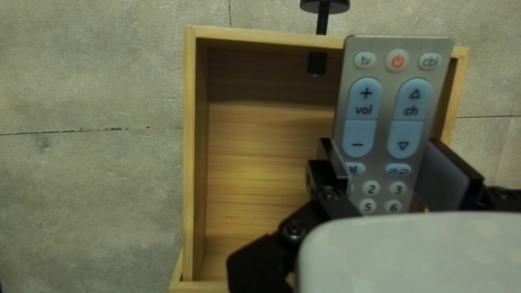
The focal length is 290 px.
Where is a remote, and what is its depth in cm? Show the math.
Location: (395, 66)
Endpoints: (334, 116), (430, 129)
Span in pixels = sqrt((430 - 334)**2 + (129 - 116)**2) = 97 px
Physical span ~ 4.8 cm
Distance from the camera = focal length * physical span / span in pixels = 290 * 4.8 / 97 = 14.4 cm
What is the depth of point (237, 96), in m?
0.218
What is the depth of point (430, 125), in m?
0.143
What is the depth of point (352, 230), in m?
0.077
